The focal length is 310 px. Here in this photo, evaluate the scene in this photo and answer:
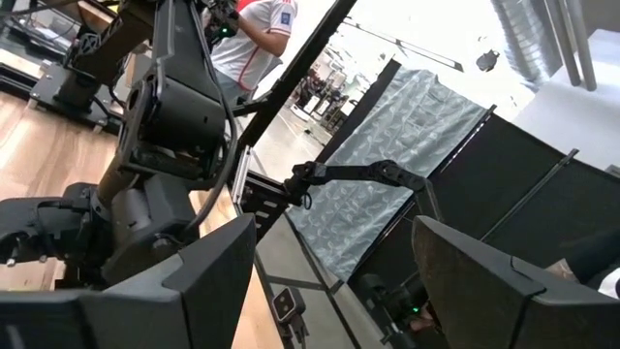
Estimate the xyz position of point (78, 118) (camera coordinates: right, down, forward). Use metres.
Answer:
(-0.458, -0.115, 0.610)

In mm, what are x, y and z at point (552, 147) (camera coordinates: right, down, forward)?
(1408, -172, 1817)

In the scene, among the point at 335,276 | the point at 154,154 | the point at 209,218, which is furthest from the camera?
the point at 335,276

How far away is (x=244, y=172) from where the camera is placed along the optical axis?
0.81m

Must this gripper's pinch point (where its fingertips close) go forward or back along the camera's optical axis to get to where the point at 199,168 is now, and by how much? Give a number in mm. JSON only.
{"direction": "forward", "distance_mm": 164}

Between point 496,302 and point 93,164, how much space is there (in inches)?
25.48

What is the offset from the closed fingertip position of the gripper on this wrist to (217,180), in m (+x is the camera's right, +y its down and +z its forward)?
(-0.095, -0.016, 0.171)

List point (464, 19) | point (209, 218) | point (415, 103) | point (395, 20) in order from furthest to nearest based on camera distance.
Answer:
point (395, 20) → point (464, 19) → point (415, 103) → point (209, 218)

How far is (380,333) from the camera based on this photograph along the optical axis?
7.950 ft

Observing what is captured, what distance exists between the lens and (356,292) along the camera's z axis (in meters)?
2.53

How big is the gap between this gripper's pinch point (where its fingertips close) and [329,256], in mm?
2688

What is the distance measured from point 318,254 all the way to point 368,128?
46.46 inches

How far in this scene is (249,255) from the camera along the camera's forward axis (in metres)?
0.10

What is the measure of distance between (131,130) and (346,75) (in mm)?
4601

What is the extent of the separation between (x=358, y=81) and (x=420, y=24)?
1043 millimetres

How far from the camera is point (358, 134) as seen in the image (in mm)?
2677

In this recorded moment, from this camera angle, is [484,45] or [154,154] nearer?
[154,154]

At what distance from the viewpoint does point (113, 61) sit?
21.83 inches

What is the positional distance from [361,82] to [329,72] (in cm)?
58.8

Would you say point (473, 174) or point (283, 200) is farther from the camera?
point (473, 174)

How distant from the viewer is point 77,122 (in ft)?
2.03

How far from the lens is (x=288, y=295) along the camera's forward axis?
1.730 feet

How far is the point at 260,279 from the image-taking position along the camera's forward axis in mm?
592

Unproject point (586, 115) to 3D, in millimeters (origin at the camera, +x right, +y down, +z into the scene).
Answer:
(2561, -572, 2894)

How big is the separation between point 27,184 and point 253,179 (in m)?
0.52

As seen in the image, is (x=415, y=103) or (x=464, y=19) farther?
(x=464, y=19)

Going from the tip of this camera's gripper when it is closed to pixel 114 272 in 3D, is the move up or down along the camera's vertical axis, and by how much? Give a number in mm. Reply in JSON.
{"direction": "down", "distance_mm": 47}
